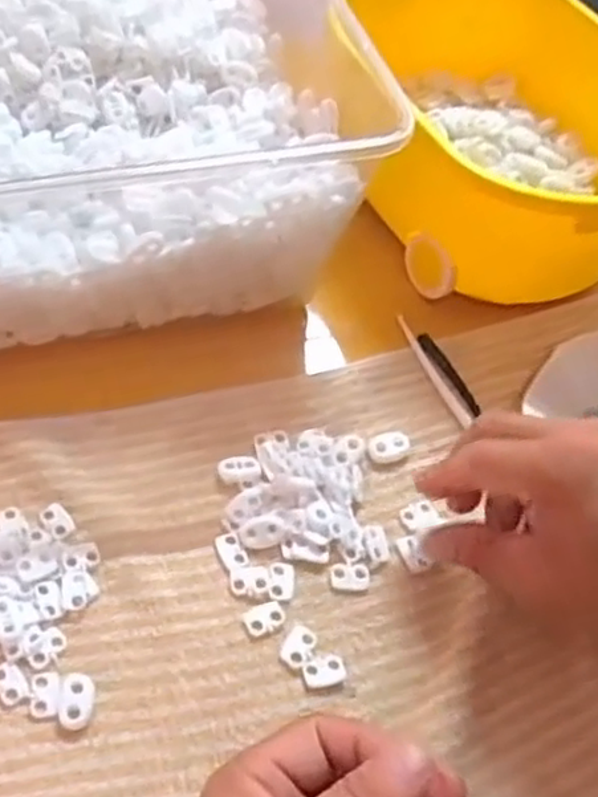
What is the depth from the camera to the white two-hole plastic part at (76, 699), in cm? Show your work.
Opposite edges: (81, 673), (72, 732)
Actual span across the view ≈ 2.6 cm
Span in pixels = √((81 − 72)² + (732 − 673)²) = 60 px
Focal length ≈ 830 px
Depth = focal length × actual span / span in pixels = 830 × 2.6 / 60 = 36.0 cm
